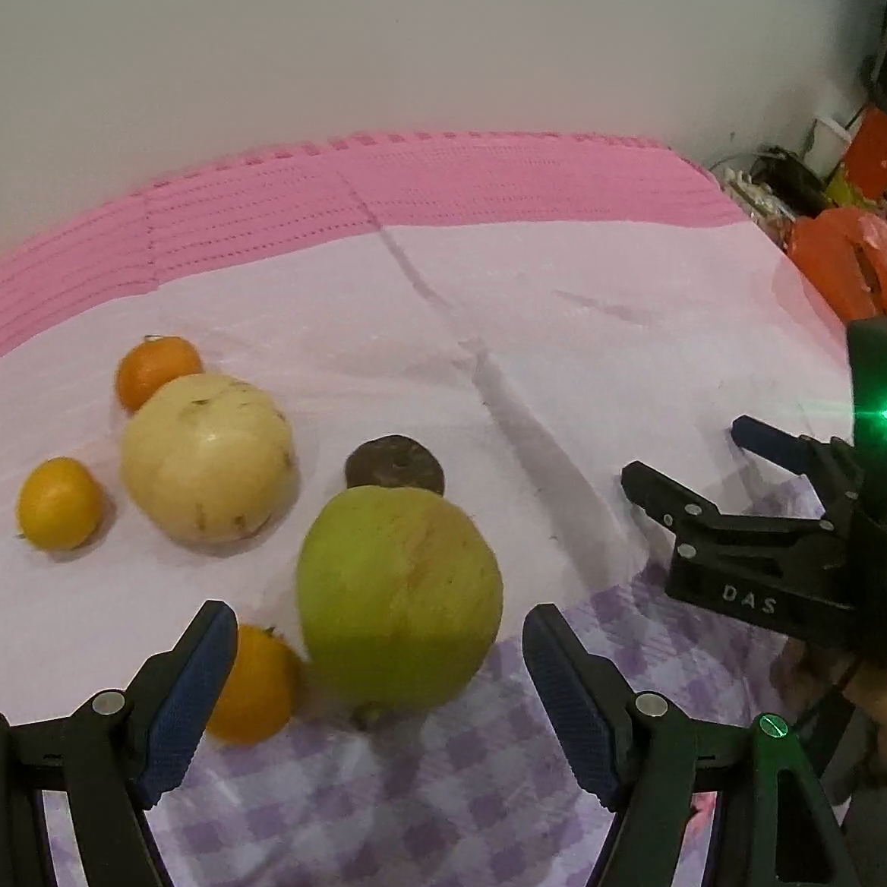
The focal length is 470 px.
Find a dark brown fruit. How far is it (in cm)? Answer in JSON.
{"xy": [390, 461], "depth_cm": 16.5}
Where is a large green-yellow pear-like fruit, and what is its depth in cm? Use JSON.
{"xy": [399, 581], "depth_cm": 10.7}
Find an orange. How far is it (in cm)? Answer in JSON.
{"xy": [149, 365], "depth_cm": 16.9}
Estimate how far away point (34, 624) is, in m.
0.150
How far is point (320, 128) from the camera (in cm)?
30.2
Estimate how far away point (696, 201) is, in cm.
33.9
